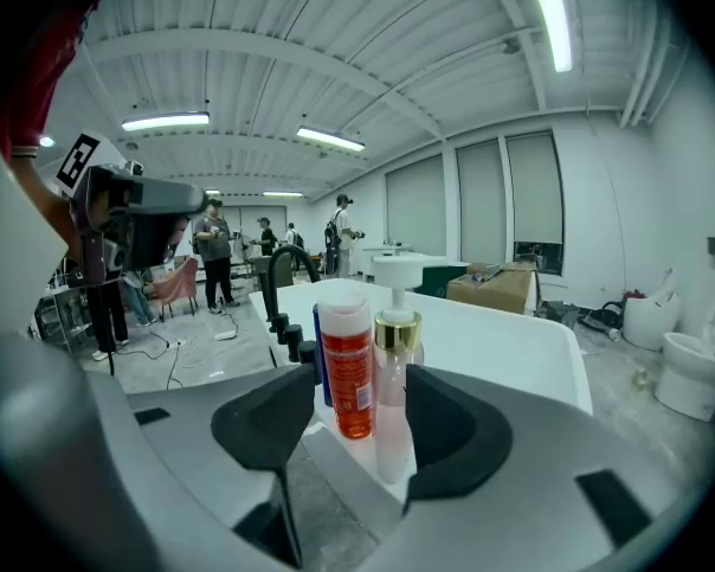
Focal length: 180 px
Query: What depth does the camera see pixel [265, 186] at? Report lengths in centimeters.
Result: about 435.0 centimeters
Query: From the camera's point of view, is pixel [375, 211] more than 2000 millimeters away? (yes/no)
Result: yes
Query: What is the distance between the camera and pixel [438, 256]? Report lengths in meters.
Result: about 3.369 meters
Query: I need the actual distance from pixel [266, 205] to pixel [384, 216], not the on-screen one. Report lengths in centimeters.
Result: about 376.5 centimeters
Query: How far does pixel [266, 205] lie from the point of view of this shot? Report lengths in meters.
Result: about 5.057 meters
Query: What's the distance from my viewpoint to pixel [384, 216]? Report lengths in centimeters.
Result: about 423.0 centimeters
